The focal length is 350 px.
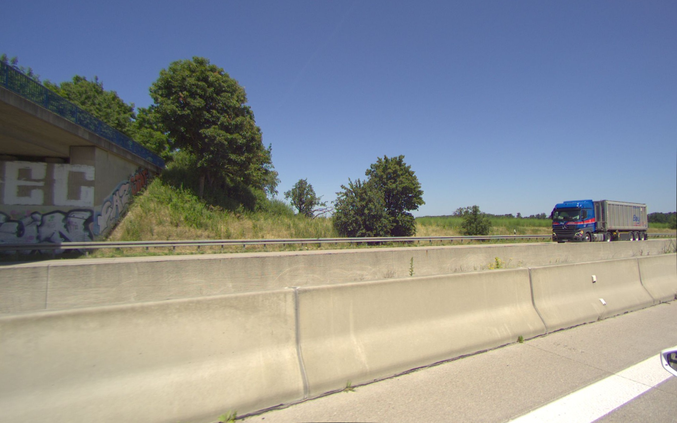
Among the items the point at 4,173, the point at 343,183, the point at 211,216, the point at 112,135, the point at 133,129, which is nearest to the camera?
the point at 4,173

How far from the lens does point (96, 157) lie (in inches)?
820

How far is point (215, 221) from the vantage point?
24.9 m

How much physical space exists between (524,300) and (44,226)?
78.4 ft

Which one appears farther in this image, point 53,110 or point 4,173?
point 4,173

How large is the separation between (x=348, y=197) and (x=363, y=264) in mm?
25512

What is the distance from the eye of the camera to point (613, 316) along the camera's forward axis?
211 inches

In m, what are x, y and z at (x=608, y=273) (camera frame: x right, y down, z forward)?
(4.67, 1.00, 6.07)

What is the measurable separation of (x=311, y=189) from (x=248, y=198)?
33.7 meters

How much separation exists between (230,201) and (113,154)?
31.1 feet

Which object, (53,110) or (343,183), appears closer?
(53,110)

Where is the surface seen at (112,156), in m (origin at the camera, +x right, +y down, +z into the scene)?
(-15.04, -3.62, 22.83)

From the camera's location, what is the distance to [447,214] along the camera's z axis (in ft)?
162

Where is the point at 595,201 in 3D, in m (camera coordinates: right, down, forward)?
(23.69, -1.17, 32.28)

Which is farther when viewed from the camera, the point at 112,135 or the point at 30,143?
the point at 112,135

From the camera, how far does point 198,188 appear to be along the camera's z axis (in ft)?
94.8

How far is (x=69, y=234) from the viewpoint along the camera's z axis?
19841 mm

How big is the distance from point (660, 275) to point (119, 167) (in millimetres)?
27828

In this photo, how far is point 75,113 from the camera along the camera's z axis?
18.4 metres

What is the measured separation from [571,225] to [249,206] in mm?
30277

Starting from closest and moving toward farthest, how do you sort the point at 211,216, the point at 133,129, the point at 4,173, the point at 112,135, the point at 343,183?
the point at 4,173
the point at 112,135
the point at 211,216
the point at 343,183
the point at 133,129

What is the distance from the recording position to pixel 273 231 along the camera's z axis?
28.2 meters

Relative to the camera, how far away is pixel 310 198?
66.6 metres
